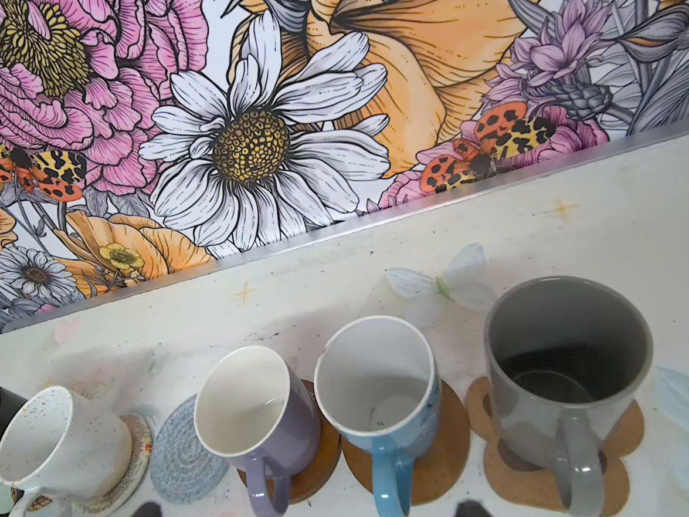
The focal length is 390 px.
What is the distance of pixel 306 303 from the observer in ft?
1.543

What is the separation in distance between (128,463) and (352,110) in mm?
440

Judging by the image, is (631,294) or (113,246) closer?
(631,294)

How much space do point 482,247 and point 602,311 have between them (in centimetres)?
19.9

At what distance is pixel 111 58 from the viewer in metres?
0.402

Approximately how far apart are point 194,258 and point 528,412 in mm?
517

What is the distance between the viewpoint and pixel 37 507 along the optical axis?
324 mm

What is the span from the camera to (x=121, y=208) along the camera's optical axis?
528 millimetres

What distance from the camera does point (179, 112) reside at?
444mm

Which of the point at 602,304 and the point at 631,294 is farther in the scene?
the point at 631,294

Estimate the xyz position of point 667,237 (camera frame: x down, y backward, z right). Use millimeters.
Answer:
(-15, -388, 287)

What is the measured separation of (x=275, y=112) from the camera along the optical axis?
45.1cm

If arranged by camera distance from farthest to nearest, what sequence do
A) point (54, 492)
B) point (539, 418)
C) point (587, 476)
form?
1. point (54, 492)
2. point (539, 418)
3. point (587, 476)

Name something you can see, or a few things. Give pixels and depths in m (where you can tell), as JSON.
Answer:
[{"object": "cream woven coaster", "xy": [139, 449], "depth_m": 0.406}, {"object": "light blue mug", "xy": [378, 389]}, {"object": "grey mug", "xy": [570, 364]}, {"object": "paw-shaped coaster", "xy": [536, 489], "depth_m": 0.286}, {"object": "brown coaster", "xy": [325, 461], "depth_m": 0.338}]

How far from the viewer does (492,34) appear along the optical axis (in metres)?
0.415

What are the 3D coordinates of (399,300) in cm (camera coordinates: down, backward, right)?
(4.5, -43.3, 5.7)

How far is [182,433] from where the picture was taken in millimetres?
404

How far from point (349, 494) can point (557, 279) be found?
8.93 inches
